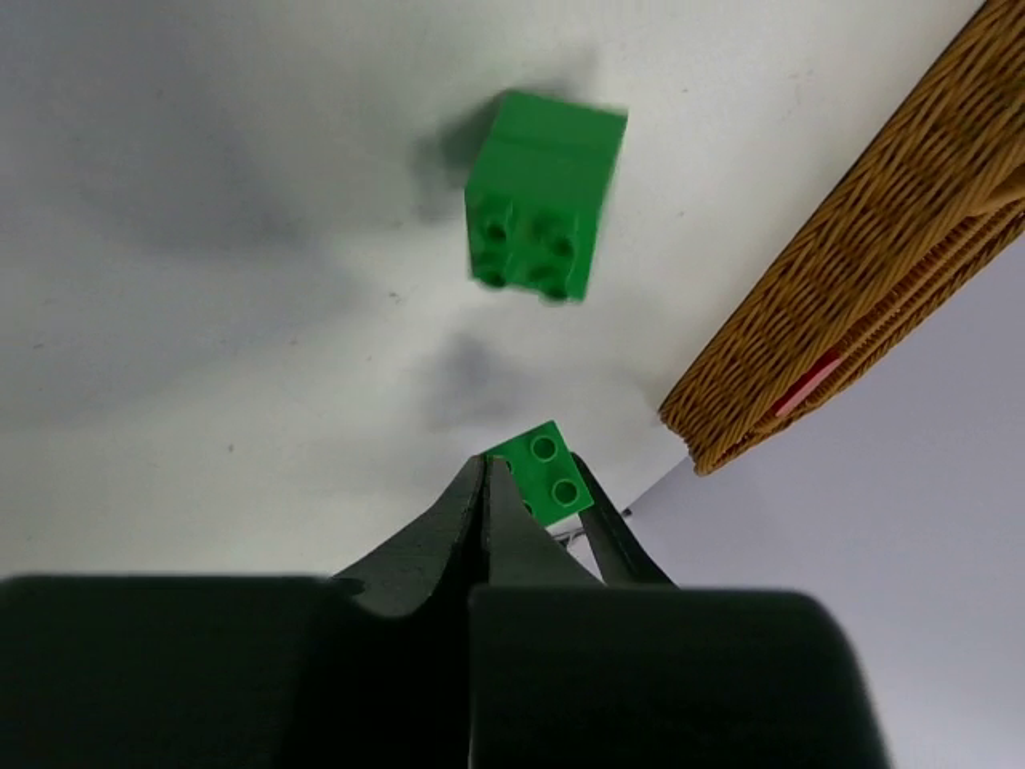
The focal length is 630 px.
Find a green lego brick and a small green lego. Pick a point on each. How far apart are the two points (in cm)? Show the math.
Green lego brick: pixel (542, 465), depth ≈ 20.0 cm
Small green lego: pixel (546, 161), depth ≈ 14.2 cm
Offset in the image plane ≈ 7.6 cm
Depth offset = 20.0 - 14.2 = 5.8 cm
Distance = sqrt(offset in the image plane^2 + depth offset^2) = sqrt(7.6^2 + 5.8^2) = 9.6 cm
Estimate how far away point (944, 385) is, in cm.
69.1
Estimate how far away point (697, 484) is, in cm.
83.8
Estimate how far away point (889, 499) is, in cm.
71.7
